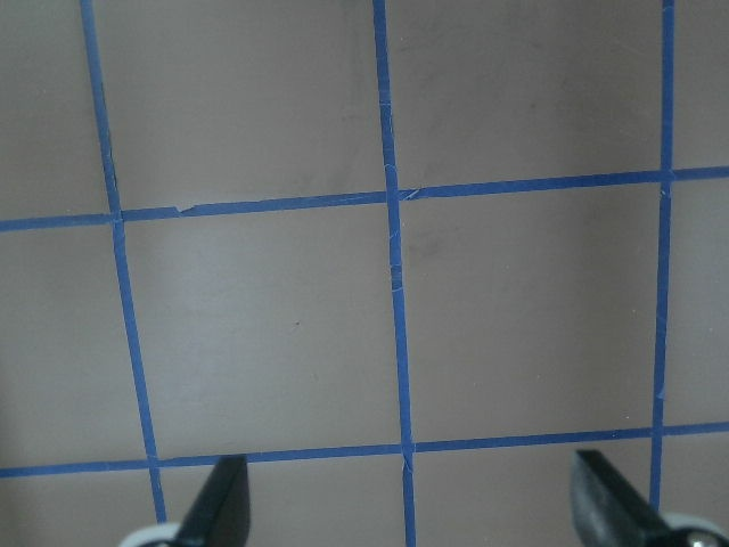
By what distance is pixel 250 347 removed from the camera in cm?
49.0

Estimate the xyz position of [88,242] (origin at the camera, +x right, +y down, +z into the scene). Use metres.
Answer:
(-0.249, -0.028, 0.474)

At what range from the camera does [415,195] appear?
46.4cm

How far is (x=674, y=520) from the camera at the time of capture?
1.692ft

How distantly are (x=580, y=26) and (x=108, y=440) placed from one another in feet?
1.850

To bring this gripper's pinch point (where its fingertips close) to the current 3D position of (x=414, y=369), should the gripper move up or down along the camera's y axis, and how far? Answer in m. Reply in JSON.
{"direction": "down", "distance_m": 0.032}

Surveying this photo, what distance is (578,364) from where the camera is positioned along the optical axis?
489 mm

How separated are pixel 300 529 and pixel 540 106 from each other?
1.489 feet

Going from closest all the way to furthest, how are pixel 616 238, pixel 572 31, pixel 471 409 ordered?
1. pixel 572 31
2. pixel 616 238
3. pixel 471 409

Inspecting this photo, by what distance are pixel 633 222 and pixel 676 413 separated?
0.614ft

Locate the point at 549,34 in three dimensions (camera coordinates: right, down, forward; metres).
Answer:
(0.152, -0.198, 0.439)

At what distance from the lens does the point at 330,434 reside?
1.655ft

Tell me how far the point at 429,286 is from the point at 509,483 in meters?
0.210

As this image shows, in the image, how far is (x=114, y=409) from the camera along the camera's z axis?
502mm

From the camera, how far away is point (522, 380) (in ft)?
1.616

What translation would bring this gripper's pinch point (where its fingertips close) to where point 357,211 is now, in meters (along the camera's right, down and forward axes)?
(-0.020, -0.112, 0.307)

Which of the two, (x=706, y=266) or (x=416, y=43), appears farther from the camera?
(x=706, y=266)

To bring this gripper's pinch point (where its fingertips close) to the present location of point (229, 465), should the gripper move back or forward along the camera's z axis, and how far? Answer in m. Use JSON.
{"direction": "back", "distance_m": 0.024}

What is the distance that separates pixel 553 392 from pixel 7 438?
0.523m

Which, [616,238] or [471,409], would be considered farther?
[471,409]

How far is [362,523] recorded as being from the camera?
521 mm

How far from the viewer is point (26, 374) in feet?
1.629

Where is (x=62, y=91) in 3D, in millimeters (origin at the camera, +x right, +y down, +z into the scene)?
(-261, -156, 451)

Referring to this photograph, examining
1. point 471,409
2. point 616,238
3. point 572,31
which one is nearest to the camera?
point 572,31

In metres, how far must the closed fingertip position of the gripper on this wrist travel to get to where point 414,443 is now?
0.362

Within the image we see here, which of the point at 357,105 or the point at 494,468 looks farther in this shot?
the point at 494,468

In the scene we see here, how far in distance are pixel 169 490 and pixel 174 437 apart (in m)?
0.057
